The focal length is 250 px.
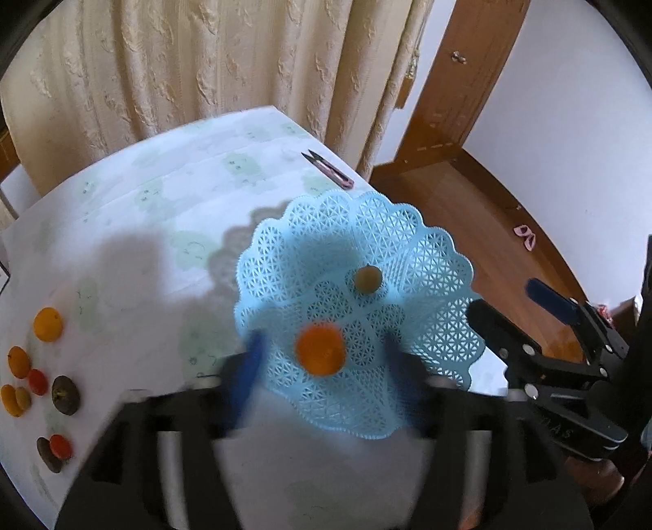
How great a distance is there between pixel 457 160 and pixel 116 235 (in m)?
2.476

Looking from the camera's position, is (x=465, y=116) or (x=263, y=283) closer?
(x=263, y=283)

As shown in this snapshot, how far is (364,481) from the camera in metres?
0.151

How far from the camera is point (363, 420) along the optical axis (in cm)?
14.5

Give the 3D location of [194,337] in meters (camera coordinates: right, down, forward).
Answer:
(-0.112, 0.060, 0.192)

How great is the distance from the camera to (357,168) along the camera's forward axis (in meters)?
1.010

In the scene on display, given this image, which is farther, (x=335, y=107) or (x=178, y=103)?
(x=335, y=107)

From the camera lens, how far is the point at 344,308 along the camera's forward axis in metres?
0.228

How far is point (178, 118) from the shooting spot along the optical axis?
1.667 ft

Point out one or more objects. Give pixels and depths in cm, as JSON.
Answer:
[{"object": "light blue lattice basket", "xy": [416, 245], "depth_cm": 24.6}, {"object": "orange fruit", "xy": [320, 350], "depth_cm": 16.6}, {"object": "yellow-green fruit", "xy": [368, 278], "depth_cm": 22.6}]

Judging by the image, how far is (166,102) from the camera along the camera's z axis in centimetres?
45.5

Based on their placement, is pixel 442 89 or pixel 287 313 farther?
pixel 442 89

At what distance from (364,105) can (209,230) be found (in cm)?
74.4

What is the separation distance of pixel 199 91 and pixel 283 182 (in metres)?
0.400

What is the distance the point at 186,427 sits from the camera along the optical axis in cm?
5.4

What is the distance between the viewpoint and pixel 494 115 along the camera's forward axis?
56.61 inches

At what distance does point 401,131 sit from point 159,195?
1356 millimetres

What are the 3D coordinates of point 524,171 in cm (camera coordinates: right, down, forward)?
(167.3, -81.1, 146.3)
